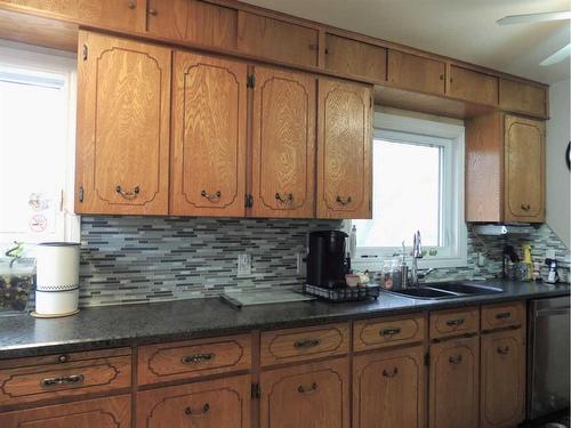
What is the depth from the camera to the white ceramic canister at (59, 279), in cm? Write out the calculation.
Edges: (58, 241), (54, 317)
True size across the view ≈ 32.0 cm
Size in the image = √((58 − 54)² + (317 − 241)²) = 76 px
Focal length ≈ 400 px
Depth = focal length × true size / size in the image = 400 × 32.0 / 76 = 168.4 cm
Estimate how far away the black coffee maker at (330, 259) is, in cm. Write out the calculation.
Edges: (327, 230), (327, 288)
True size across the view ≈ 32.9 cm
Size in the image = 288 − 230 = 58 px
Depth = focal length × true size / size in the image = 400 × 32.9 / 58 = 226.9 cm
